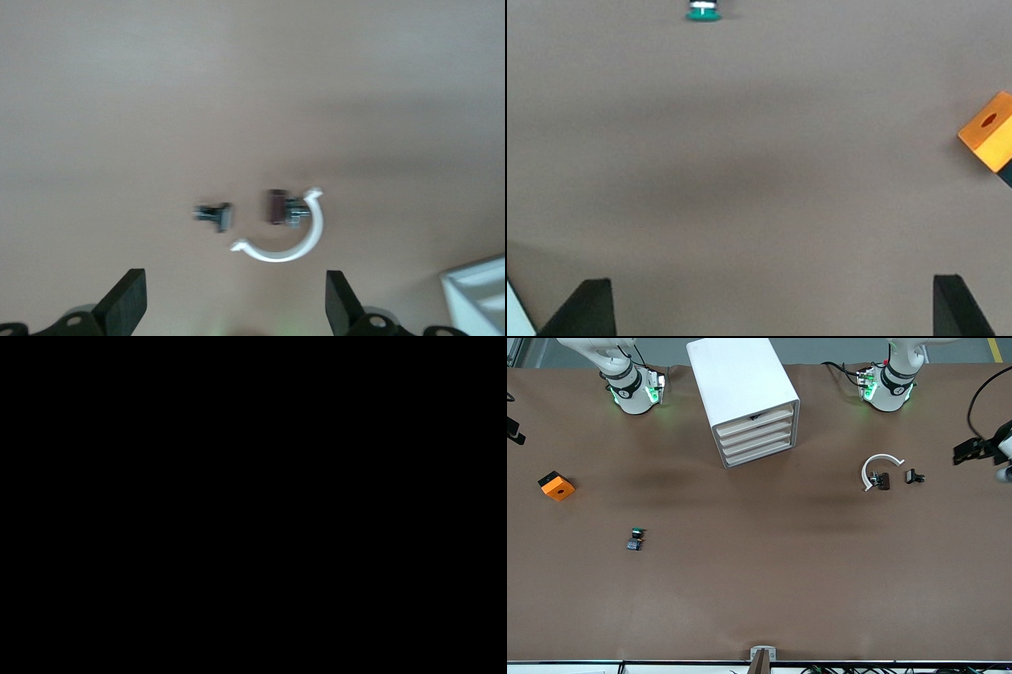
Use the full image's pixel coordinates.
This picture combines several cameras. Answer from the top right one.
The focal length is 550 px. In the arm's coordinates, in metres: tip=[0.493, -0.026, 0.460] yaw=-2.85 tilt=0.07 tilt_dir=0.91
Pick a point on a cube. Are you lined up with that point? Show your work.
Cube: at (1010, 138)
Going straight down, the gripper lands at: (819, 76)
Gap right in the picture ≈ 0.196 m
Gap up in the picture ≈ -0.054 m
Picture right, in the arm's axes = (cos(yaw), sin(yaw)) = (cos(-2.85), sin(-2.85)) = (-0.958, -0.287)
Picture up, in the arm's axes = (-sin(yaw), cos(yaw)) = (0.287, -0.958)
Move = gap right * picture right + gap up * picture up = 0.196 * (-0.958, -0.287) + (-0.054) * (0.287, -0.958) = (-0.203, -0.005) m
Target = tip + move = (0.493, -0.026) + (-0.203, -0.005) = (0.290, -0.031) m
Length of the move = sqrt((-0.203)^2 + (-0.005)^2) = 0.203 m
Lined up (within 0.02 m)? 0.203 >= 0.02, so no
